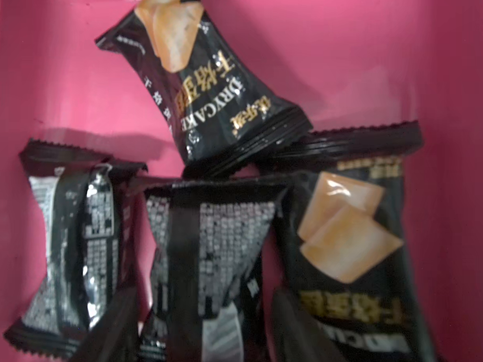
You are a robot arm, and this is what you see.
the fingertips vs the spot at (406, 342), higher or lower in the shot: higher
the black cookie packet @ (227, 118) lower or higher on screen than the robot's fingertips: higher
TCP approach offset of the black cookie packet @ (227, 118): 25 mm
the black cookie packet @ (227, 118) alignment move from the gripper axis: 8 mm to the right, then 56 mm up
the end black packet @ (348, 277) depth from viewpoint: 87 mm
